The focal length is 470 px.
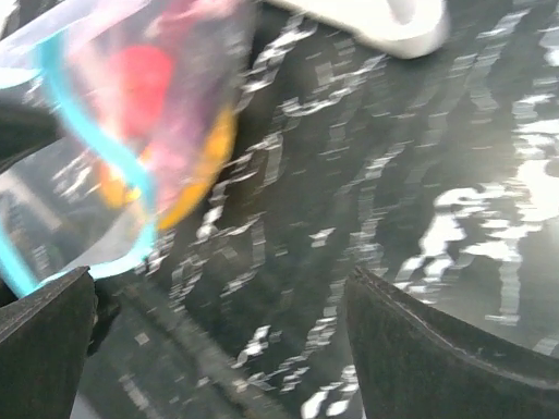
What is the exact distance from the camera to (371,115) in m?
0.359

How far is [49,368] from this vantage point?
103 mm

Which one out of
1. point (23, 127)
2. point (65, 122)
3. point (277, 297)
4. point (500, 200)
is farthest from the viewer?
point (277, 297)

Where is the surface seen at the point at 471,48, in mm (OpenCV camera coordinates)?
(127, -108, 334)

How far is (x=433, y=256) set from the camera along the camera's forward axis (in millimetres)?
334

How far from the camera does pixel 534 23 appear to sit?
31.9 cm

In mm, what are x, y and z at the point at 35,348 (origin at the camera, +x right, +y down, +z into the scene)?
(-52, 30, 95)

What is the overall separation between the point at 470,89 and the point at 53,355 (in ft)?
1.020

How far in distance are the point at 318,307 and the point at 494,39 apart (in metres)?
0.220

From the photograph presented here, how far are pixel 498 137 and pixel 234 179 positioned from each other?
198 mm

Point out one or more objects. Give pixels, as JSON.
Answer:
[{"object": "bag", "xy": [144, 135]}]

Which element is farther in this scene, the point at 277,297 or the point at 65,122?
the point at 277,297

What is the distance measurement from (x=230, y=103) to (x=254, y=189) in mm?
73

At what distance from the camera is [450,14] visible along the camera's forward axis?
0.341 metres

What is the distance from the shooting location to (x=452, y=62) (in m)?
0.338

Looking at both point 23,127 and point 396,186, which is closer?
point 23,127

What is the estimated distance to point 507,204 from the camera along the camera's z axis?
318mm

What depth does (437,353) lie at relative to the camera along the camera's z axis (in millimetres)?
87
